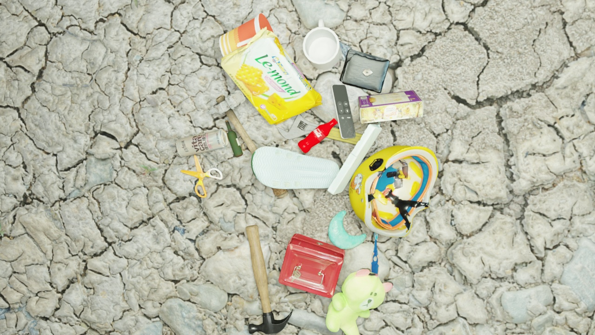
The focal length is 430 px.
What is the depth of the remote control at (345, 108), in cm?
112.5
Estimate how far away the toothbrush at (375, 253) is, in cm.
115.7
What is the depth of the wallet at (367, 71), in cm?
112.4
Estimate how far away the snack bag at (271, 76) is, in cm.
107.9
